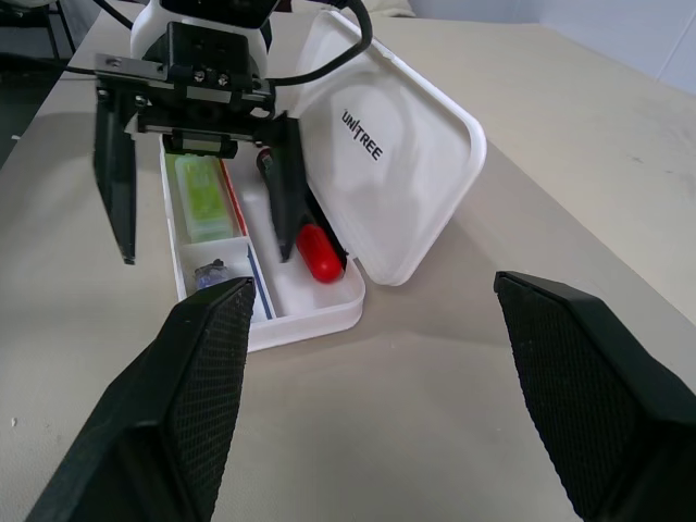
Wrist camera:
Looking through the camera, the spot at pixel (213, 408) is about 0.071 metres away.
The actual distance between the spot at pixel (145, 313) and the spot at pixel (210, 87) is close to 0.116 metres.
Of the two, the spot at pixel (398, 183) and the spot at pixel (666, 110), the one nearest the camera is the spot at pixel (398, 183).
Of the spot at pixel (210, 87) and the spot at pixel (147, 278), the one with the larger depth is the spot at pixel (147, 278).
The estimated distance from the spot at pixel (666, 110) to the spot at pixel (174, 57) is 0.598 metres.
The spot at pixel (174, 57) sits 0.170 metres from the camera.
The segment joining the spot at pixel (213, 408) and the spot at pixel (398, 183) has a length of 0.158 metres.
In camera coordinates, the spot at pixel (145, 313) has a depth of 0.217 metres.
